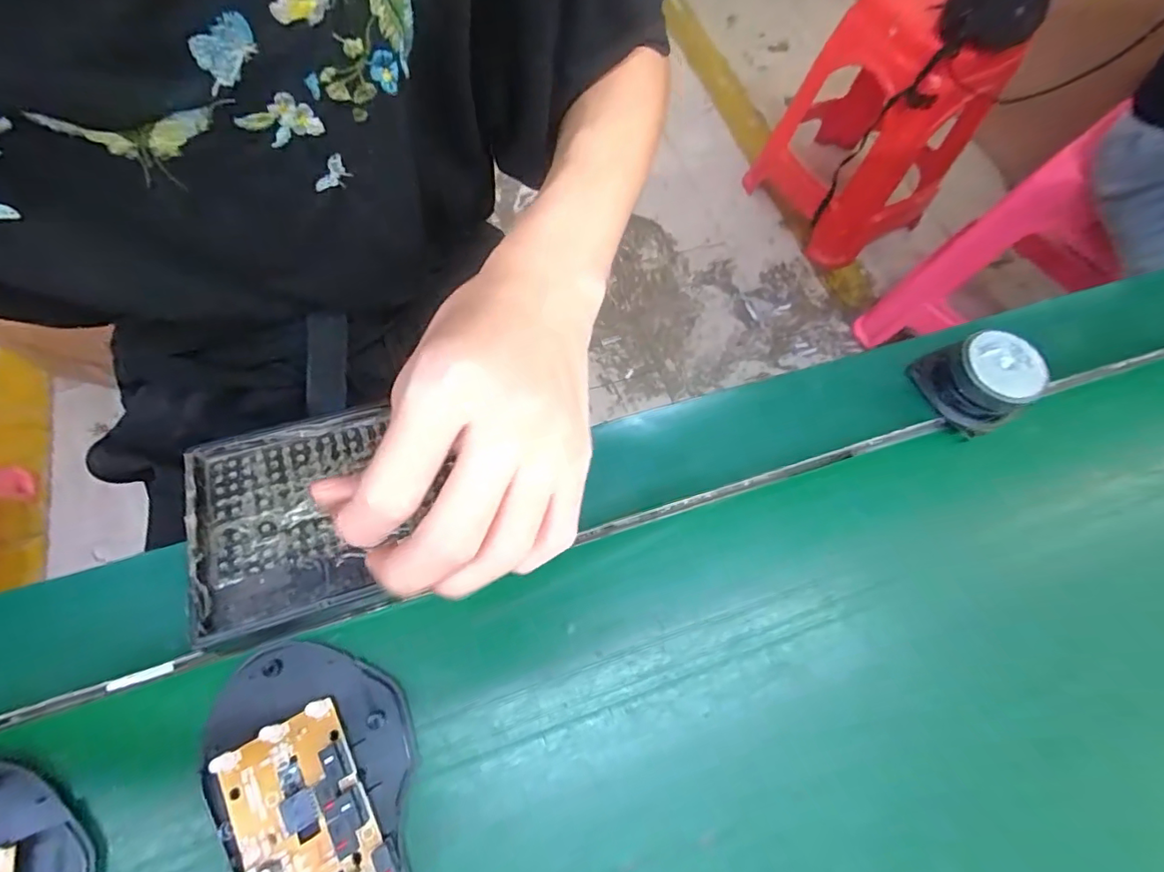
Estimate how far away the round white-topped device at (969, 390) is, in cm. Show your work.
Edges: (932, 409), (1029, 342)
Actual span ≈ 6.3 cm
Span in pixels = √((1029 - 932)² + (409 - 342)²) = 118 px
Focal length ≈ 520 px
Distance = focal length × actual span / span in pixels = 520 × 6.3 / 118 = 27.8 cm
